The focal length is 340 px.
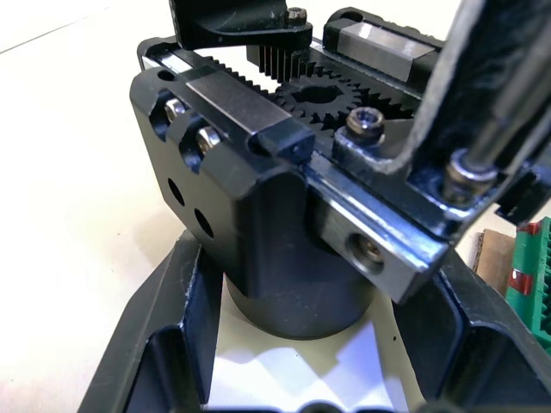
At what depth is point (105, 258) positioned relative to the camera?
10.4 cm

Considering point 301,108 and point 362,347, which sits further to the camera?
point 362,347

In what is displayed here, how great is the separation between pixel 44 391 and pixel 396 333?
0.09 metres

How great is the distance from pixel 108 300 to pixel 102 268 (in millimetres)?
12

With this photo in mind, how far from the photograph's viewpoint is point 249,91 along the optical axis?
6.5cm

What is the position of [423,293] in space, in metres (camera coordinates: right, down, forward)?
(0.030, 0.018, 0.070)

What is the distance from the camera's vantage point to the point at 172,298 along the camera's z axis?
0.06 m

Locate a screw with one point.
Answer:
(460, 176)

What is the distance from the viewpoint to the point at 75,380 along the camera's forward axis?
0.08 m

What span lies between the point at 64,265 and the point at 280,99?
0.09m

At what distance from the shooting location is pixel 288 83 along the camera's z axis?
6.9 cm

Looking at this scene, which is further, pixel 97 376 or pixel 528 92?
pixel 97 376

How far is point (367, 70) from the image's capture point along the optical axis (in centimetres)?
7.2

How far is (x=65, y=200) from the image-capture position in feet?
0.39

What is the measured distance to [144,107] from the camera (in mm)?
62

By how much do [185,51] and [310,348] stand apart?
8.0 cm

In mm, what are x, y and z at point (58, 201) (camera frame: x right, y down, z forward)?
(-78, -1, 119)

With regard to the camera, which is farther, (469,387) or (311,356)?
(311,356)
